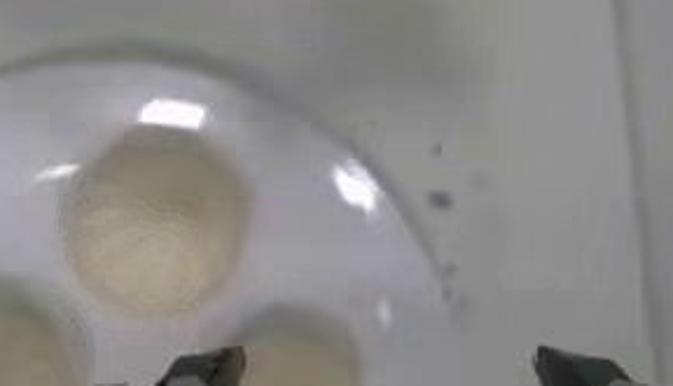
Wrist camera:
camera depth of the spot at pixel column 475, row 328 (centimetres): 40.3
measured depth of the spot at pixel column 171, row 223 (centimetres): 35.8
the spot at pixel column 141, row 134/the spot at pixel column 400, row 50 closer to camera: spot at pixel column 141, row 134
